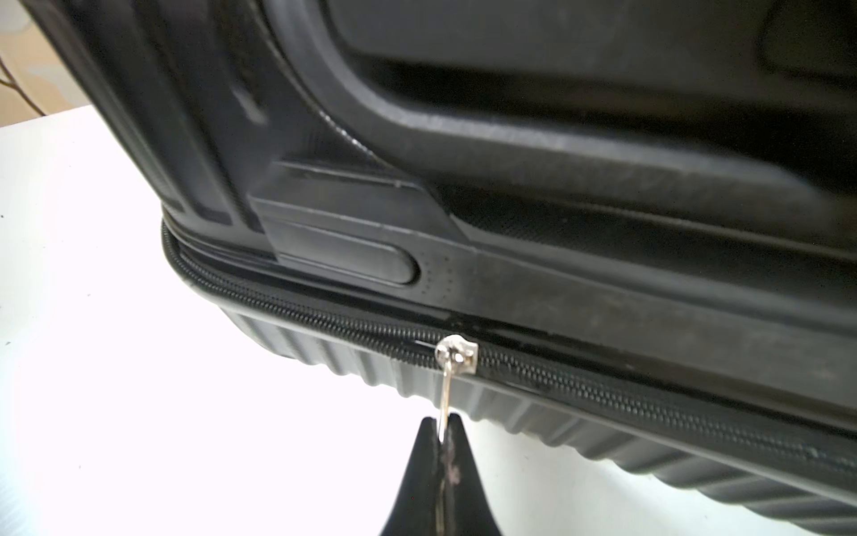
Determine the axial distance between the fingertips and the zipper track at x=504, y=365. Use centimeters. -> 0.6
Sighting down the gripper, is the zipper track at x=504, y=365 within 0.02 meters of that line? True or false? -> False.
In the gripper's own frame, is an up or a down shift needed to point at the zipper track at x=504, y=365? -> up
